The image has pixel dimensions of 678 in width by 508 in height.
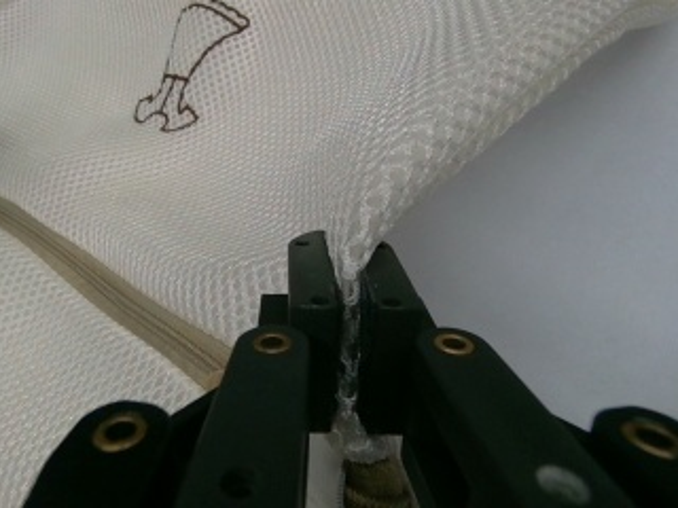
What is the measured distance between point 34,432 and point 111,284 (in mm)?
63

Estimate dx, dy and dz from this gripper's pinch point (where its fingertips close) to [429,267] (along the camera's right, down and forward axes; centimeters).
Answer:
(3.6, -0.1, 6.9)

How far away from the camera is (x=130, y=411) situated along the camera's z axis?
0.195 ft

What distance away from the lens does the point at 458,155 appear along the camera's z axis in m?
0.128

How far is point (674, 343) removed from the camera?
160mm

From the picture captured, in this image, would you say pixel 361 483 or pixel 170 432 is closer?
pixel 170 432

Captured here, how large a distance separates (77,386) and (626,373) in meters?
0.190

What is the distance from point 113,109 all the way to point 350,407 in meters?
0.240

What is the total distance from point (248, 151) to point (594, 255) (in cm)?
15.1

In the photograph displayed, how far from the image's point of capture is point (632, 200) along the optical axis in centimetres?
19.0

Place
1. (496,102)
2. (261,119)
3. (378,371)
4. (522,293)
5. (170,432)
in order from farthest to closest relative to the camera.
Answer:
(261,119)
(522,293)
(496,102)
(378,371)
(170,432)

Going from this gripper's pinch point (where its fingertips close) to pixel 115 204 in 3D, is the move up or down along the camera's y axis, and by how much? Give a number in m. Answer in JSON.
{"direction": "up", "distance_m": 0.031}

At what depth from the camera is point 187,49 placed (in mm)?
245

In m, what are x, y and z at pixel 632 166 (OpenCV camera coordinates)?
(0.119, -0.036, 0.198)

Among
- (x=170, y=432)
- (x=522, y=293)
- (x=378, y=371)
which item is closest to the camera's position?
(x=170, y=432)

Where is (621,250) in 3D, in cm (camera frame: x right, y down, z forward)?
(10.4, -0.1, 17.9)

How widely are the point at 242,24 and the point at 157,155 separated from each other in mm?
81

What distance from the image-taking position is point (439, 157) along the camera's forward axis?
0.121m

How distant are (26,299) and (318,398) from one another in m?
0.167

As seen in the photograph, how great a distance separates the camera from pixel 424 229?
0.626ft

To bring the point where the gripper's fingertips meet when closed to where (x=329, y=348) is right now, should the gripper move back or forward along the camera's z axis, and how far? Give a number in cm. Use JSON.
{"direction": "back", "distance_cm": 3.0}

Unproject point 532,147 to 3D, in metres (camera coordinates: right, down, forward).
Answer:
(0.084, -0.046, 0.208)

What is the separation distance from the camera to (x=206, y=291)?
0.172m

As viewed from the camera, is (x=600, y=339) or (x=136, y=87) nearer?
(x=600, y=339)

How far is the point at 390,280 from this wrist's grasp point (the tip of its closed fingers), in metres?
0.025

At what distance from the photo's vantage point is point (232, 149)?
0.223m

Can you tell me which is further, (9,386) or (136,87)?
(136,87)
